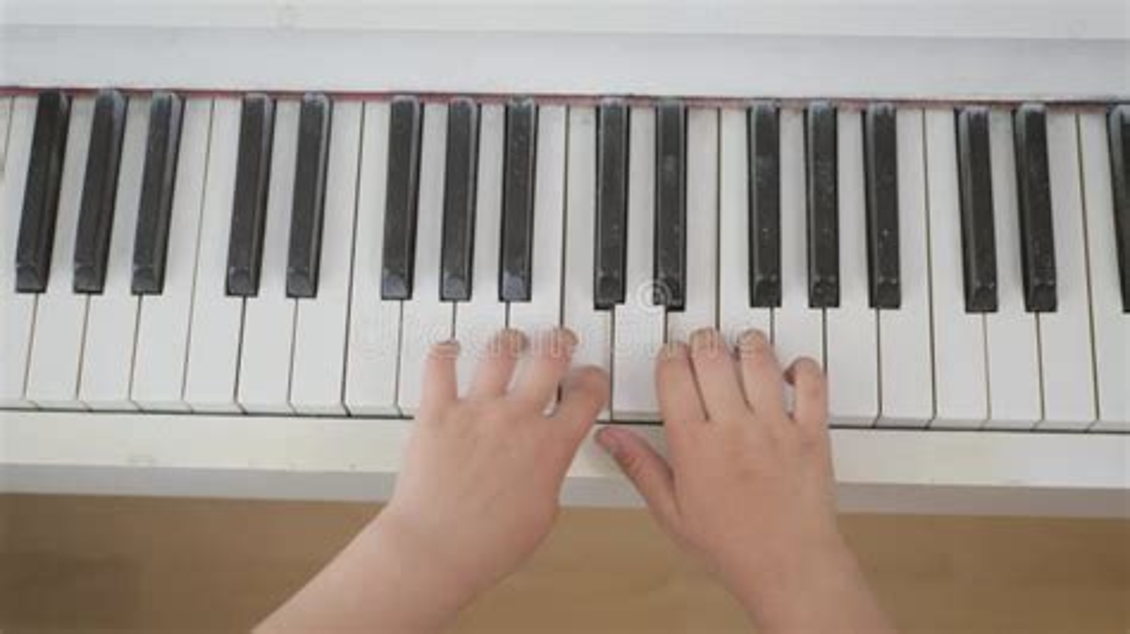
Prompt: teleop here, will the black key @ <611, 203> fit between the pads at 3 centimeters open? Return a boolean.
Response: true

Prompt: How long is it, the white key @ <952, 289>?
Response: 14.2 centimeters

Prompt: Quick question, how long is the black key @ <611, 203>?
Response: 9.4 centimeters

